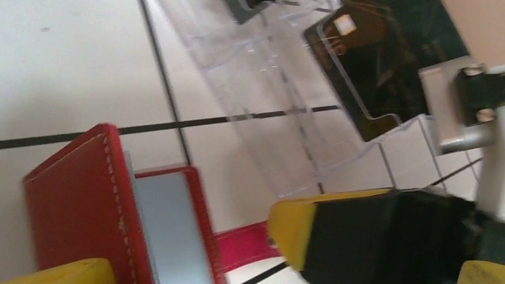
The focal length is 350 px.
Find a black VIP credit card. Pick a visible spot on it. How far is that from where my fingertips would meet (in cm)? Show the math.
Where the fingertips would meet: pixel (286, 277), depth ≈ 9.4 cm
Black VIP credit card: pixel (393, 29), depth ≈ 22.1 cm
Ahead = object depth − fingertip depth = 22.1 − 9.4 = 12.7 cm
Right of the fingertips ≈ 7.0 cm
Down from the fingertips ≈ -11.1 cm
Total distance = √(ahead² + right² + down²) = √(12.7² + 7.0² + (-11.1)²) = 18.3 cm
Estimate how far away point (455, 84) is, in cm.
14.6
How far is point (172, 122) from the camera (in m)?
0.202
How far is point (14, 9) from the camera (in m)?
0.165
